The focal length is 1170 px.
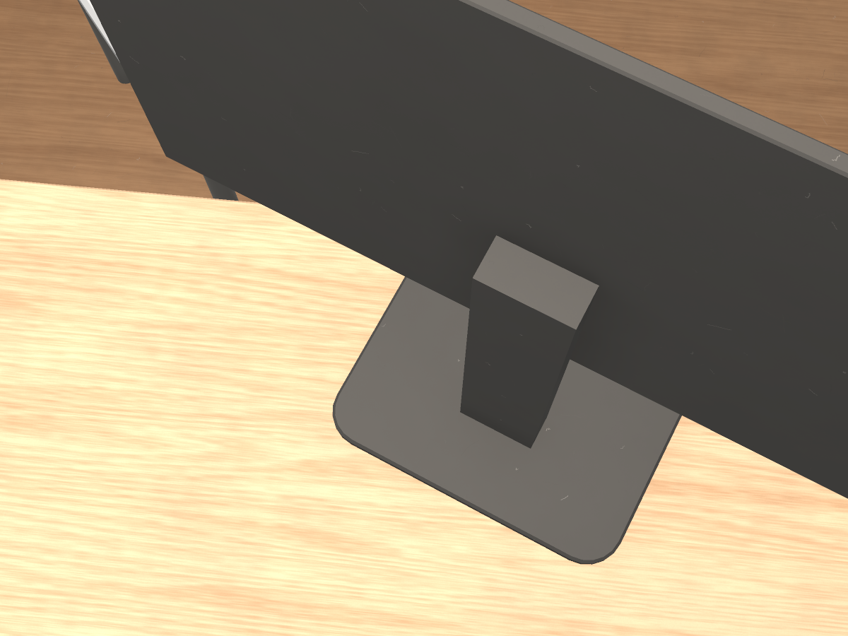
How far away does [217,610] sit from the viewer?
30.81 inches

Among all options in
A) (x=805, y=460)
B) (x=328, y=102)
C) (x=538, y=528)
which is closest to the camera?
(x=328, y=102)

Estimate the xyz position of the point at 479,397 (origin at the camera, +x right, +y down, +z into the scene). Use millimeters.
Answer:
(36, 51, 751)

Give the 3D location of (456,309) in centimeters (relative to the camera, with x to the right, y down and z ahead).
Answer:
(2.3, -0.6, 83.8)

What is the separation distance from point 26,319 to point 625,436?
43.8cm

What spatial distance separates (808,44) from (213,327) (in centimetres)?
127.4

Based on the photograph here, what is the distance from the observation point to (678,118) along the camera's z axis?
1.299 feet

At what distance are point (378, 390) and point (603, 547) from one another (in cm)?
18.8

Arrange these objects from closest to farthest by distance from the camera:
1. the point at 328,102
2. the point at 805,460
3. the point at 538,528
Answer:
the point at 328,102 < the point at 805,460 < the point at 538,528

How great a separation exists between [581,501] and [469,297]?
20.0 cm

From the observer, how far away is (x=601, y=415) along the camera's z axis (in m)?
0.812

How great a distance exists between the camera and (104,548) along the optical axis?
796 mm

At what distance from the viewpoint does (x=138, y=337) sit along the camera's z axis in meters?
0.843

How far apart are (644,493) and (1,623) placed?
44.1cm

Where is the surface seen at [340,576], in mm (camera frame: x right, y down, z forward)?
(-56, 175, 789)

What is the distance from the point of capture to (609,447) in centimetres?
80.5

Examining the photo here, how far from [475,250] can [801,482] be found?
0.346 meters

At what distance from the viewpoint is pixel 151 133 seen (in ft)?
5.742

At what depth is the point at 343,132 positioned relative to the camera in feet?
1.806

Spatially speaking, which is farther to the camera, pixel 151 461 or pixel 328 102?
pixel 151 461

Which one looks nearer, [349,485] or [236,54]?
[236,54]

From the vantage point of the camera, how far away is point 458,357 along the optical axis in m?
0.826
